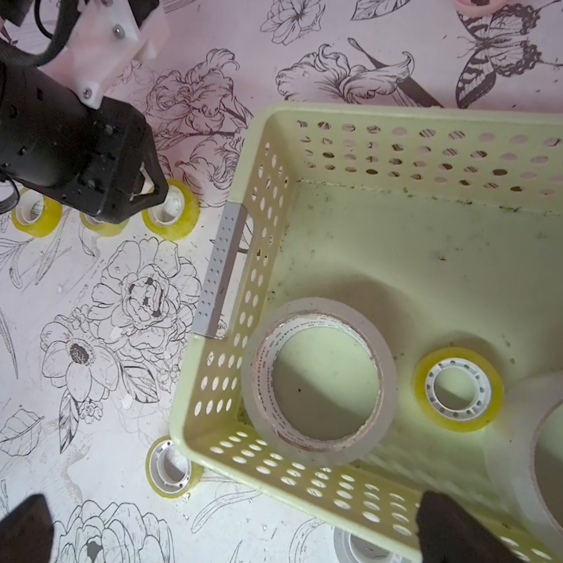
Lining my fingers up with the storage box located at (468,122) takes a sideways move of 0.12 metres right.
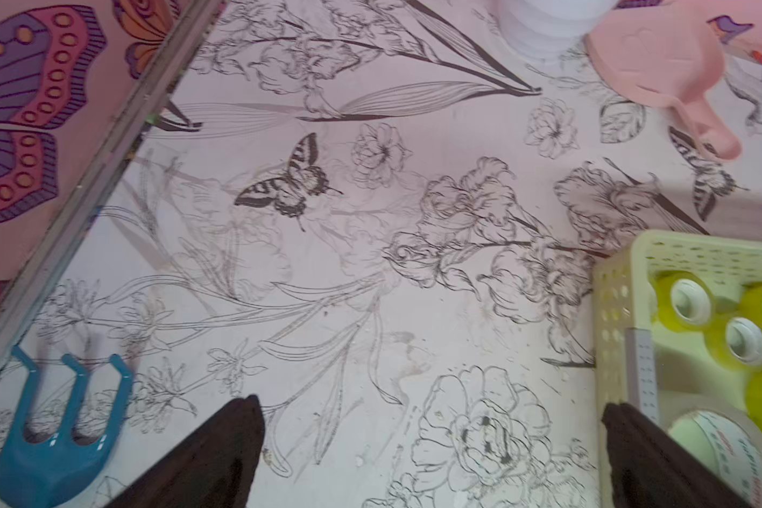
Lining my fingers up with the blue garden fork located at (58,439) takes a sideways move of 0.26 metres left.
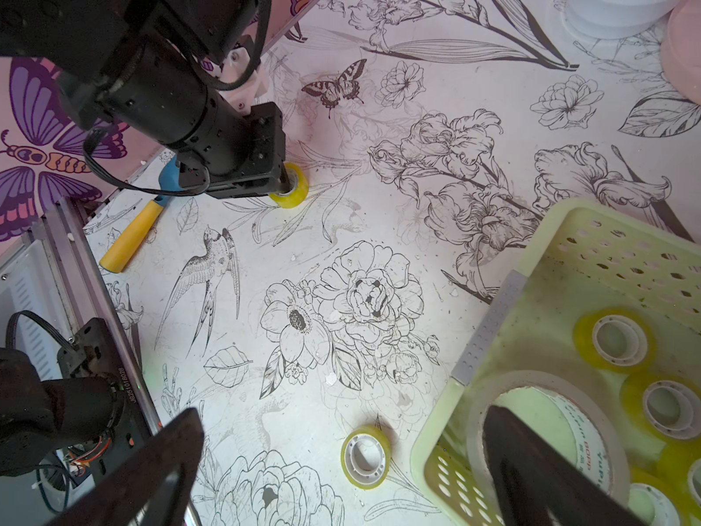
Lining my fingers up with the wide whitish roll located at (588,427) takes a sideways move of 0.17 metres right.
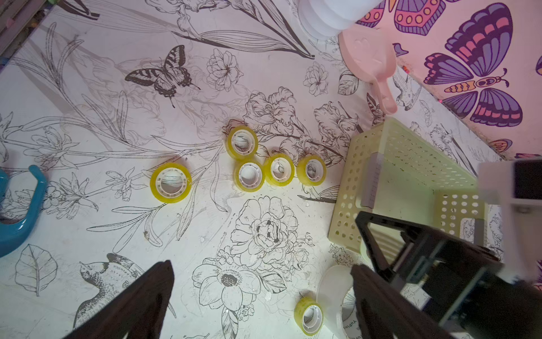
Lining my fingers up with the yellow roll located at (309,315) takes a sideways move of 0.07 metres right.
